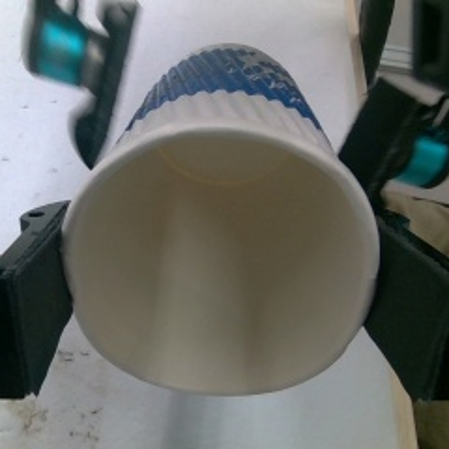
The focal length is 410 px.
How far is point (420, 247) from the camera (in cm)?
7.7
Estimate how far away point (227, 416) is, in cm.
19.3
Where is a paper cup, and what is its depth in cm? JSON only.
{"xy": [219, 247], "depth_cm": 14.5}
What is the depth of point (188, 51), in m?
0.292
